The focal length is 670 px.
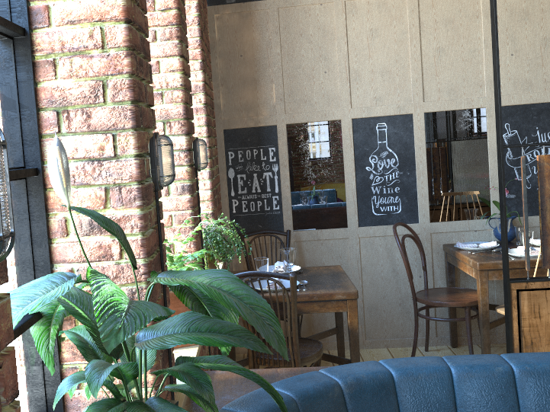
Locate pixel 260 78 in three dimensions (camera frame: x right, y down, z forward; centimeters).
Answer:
(-11, -91, 479)

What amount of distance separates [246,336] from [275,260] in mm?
3600

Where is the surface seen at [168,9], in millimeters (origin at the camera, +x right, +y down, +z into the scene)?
(-445, -824, 2766)

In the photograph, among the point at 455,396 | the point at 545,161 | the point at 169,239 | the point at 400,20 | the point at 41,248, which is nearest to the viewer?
the point at 41,248

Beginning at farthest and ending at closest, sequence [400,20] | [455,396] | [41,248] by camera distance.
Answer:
[400,20], [455,396], [41,248]

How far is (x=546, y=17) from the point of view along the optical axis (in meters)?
4.81

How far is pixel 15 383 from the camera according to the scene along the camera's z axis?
718 millimetres

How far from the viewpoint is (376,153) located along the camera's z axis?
4.86 metres

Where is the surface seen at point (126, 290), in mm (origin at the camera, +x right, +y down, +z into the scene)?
(-367, 211, 1638)

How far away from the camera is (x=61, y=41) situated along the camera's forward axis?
158 centimetres

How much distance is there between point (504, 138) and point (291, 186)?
4.83ft

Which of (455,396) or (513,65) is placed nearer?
(455,396)

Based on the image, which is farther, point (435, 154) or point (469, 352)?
point (435, 154)

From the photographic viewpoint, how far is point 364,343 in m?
4.98

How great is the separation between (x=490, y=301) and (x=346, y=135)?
5.02 feet

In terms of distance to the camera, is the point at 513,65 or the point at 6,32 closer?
the point at 6,32

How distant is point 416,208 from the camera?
4.90 meters

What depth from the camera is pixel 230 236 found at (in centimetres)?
355

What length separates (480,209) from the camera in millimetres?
4917

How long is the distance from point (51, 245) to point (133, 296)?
24cm

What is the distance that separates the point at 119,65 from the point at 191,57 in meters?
2.46

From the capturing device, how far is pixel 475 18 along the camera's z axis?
4797 millimetres

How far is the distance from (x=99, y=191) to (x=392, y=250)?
3.56 m
